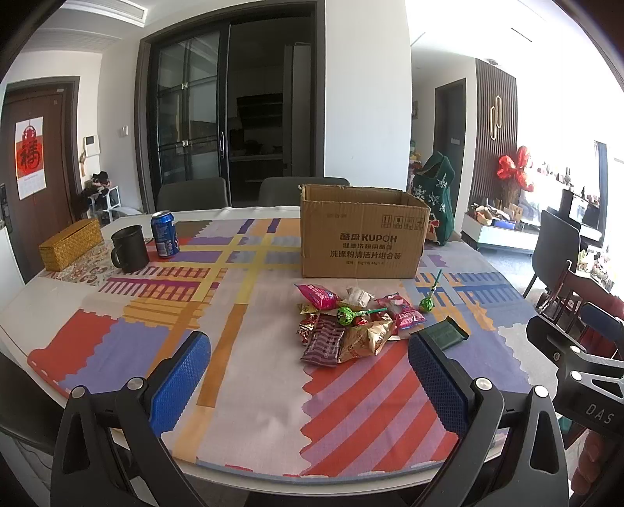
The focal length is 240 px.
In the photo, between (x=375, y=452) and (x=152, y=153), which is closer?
(x=375, y=452)

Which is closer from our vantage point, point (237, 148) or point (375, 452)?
point (375, 452)

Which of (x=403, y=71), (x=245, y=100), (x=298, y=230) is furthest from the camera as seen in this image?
(x=245, y=100)

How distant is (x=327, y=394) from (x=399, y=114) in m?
1.675

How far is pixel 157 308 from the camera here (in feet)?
1.166

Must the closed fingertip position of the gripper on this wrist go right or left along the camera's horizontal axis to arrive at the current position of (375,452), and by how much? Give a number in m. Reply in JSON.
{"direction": "right", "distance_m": 0.064}

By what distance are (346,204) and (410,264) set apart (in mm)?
172

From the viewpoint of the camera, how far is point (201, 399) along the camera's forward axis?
0.724ft

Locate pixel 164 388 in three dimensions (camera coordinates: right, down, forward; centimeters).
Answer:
(-4.9, 4.2, 6.3)

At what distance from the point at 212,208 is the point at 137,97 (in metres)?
1.492

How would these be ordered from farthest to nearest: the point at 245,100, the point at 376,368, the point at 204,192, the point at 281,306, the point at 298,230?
the point at 245,100
the point at 204,192
the point at 298,230
the point at 281,306
the point at 376,368

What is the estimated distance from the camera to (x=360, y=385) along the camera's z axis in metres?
0.248

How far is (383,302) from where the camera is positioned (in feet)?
1.180

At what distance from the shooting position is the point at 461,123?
2.279 meters

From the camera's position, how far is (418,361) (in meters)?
0.093

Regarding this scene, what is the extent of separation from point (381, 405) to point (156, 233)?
1.848 feet

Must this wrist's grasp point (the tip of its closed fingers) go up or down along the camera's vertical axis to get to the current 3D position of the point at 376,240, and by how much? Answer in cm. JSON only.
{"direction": "up", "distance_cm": 7.8}

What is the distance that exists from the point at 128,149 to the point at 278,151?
2.276 meters

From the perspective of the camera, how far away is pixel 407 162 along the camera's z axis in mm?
1465

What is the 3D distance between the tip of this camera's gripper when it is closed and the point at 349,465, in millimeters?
159

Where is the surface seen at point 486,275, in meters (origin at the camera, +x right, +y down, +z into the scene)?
(0.419, 0.025, 0.454)

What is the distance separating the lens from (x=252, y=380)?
253mm

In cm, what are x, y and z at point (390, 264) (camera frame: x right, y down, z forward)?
(15.3, -0.1, 43.1)

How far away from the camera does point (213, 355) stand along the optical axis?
0.281 m

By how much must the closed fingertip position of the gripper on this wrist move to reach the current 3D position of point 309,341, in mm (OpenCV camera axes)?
(1, 66, 177)

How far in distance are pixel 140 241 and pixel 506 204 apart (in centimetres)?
320.1

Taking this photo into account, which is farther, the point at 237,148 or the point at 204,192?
the point at 237,148
